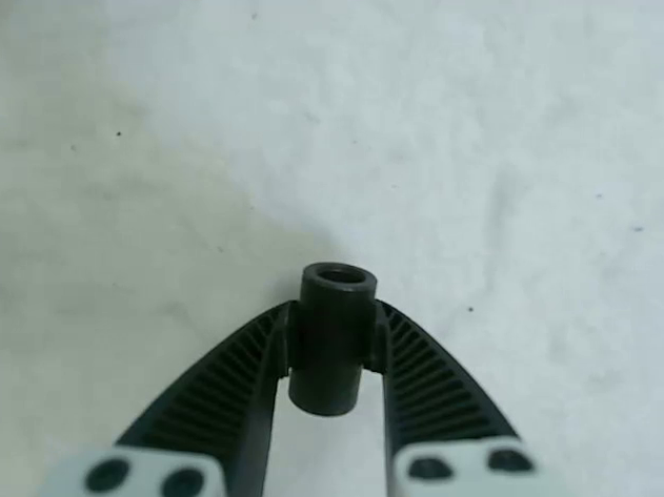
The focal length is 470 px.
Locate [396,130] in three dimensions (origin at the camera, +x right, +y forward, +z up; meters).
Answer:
(0.017, 0.128, 0.032)

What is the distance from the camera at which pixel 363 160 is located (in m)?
0.130

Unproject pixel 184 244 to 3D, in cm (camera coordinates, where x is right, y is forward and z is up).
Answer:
(-4.1, 13.4, 0.1)

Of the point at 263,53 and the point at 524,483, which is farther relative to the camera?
the point at 263,53

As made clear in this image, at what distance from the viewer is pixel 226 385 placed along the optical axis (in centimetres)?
9.7

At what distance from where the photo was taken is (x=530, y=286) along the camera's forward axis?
0.453 feet

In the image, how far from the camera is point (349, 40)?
0.123 metres

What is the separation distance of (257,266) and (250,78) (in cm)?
5.1

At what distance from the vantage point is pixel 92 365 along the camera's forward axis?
0.141m

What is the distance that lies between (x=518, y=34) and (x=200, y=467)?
0.123 m

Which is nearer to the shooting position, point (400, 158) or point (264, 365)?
point (264, 365)

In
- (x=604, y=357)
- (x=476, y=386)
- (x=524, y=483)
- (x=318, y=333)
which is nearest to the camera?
(x=524, y=483)

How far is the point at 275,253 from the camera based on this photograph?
0.442ft

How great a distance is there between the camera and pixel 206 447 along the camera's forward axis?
8.3cm

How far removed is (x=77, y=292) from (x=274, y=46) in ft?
0.287

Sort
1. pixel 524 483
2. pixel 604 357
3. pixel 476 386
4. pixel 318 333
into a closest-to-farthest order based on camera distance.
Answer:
1. pixel 524 483
2. pixel 476 386
3. pixel 318 333
4. pixel 604 357

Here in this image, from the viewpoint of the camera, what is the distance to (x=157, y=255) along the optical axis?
0.135 meters

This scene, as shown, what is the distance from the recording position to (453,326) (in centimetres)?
14.0

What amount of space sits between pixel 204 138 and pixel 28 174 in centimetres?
4.8

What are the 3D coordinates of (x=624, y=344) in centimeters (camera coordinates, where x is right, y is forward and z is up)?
(8.8, 14.2, -2.9)

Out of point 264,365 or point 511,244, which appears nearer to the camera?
point 264,365

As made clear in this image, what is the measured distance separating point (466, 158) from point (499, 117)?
0.53 inches

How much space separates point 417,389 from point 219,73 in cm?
9.2
